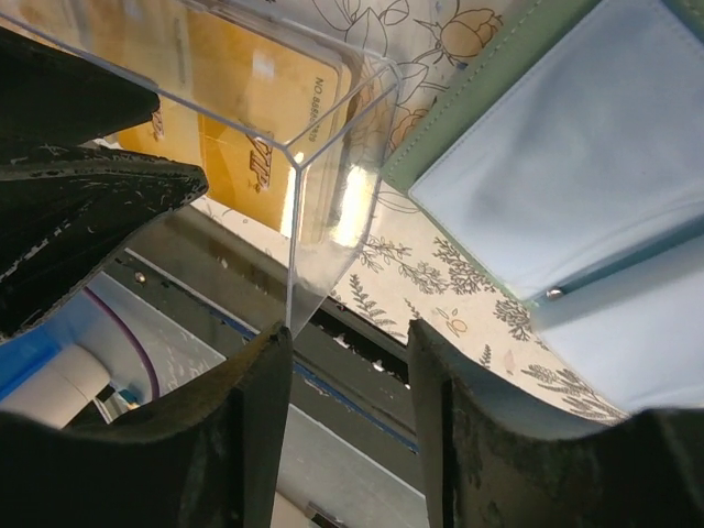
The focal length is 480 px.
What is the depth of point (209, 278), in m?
0.317
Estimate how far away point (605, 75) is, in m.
0.125
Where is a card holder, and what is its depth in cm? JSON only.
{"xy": [627, 149], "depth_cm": 13.4}
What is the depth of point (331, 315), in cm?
27.6
